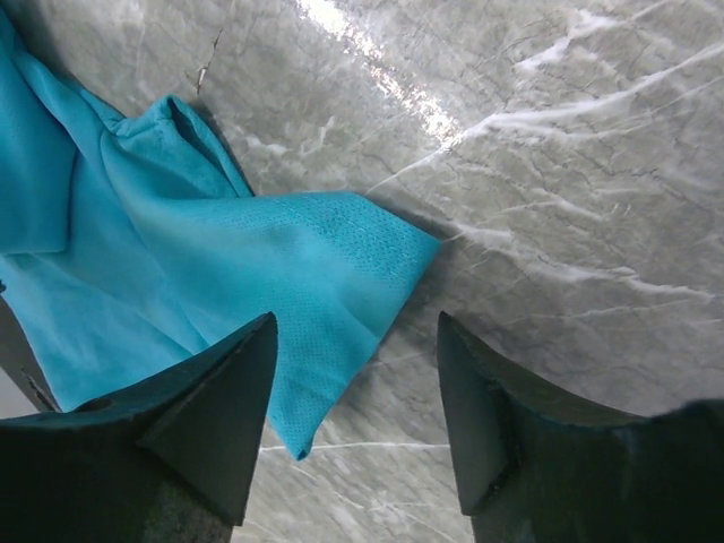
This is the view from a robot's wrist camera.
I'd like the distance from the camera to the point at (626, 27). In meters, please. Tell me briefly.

It's about 0.097 m away.

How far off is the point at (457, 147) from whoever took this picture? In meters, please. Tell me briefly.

Depth: 0.127 m.

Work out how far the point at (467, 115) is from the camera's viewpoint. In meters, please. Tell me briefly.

Depth: 0.122 m.

